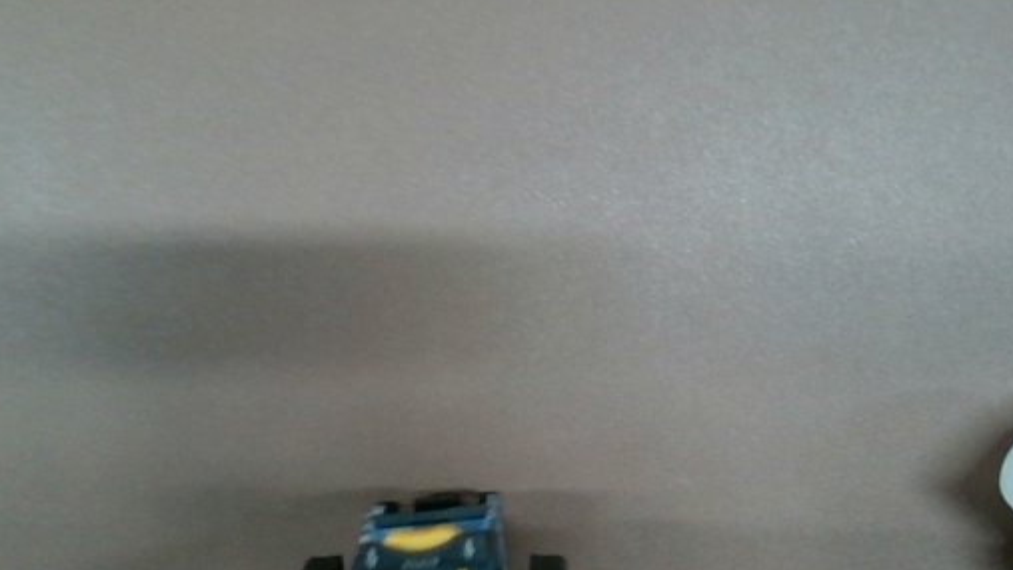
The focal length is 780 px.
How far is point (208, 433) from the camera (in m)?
0.186
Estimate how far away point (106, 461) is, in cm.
18.7
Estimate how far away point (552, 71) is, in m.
0.178
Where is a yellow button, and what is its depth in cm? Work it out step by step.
Pixel: (414, 539)
Endpoints: (382, 543), (458, 535)
Span in pixels = √((458 - 382)² + (543 - 535)²) = 76 px
Physical span ≈ 1.5 cm
Distance from the camera = focal length × physical span / span in pixels = 780 × 1.5 / 76 = 15.4 cm
